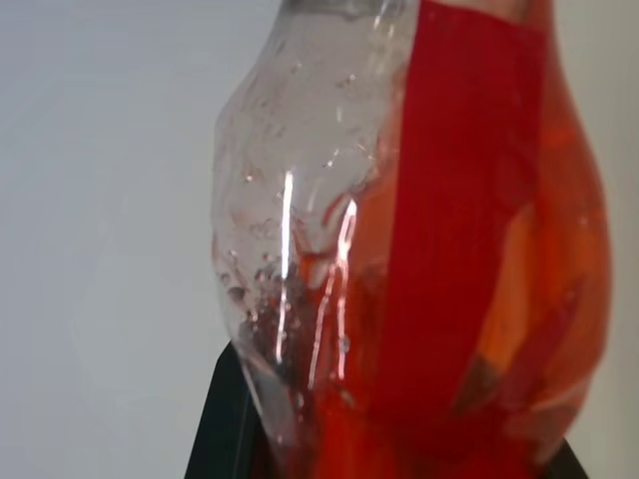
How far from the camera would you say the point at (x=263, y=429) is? Looks like 6.5 centimeters.
